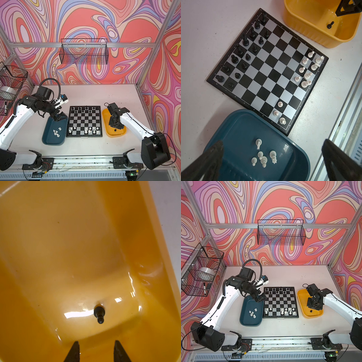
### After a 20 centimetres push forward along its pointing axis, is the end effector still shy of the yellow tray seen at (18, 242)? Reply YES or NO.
NO

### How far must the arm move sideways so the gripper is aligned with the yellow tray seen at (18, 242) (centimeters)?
Left 8.8 centimetres

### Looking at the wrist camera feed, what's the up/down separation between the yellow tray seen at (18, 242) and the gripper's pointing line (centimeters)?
Up 6.6 centimetres

